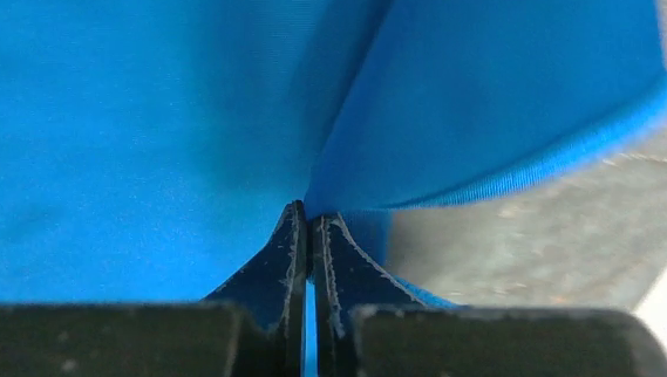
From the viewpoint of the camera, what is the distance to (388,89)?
15.8cm

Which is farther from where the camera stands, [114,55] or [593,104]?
[593,104]

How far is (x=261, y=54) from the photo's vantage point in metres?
0.135

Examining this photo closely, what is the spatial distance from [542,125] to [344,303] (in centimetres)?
11.7

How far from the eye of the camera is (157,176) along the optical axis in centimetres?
14.3

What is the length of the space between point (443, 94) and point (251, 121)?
0.062 metres

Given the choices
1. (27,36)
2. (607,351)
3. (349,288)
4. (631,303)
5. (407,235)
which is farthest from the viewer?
(631,303)

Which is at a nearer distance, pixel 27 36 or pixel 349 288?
pixel 349 288

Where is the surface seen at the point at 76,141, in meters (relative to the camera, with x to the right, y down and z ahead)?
(-0.067, -0.012, 0.129)

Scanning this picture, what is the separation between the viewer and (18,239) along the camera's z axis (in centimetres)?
13.8

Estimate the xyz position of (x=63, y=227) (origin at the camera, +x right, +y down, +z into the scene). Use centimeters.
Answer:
(-7.6, 1.1, 14.1)

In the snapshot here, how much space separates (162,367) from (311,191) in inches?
4.80

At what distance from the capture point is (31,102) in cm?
11.9

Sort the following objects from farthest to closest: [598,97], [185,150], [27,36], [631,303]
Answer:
[631,303] > [598,97] > [185,150] > [27,36]

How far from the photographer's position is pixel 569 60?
6.42 inches

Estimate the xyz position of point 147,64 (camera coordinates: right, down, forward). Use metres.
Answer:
(-0.047, -0.031, 0.124)

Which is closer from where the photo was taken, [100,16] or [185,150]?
[100,16]

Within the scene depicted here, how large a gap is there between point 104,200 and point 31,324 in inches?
4.59

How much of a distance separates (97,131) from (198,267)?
5.8 centimetres

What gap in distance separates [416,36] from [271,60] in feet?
0.156

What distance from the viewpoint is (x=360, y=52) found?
14.8 centimetres

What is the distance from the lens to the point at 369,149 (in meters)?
0.159

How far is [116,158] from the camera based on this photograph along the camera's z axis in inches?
5.33
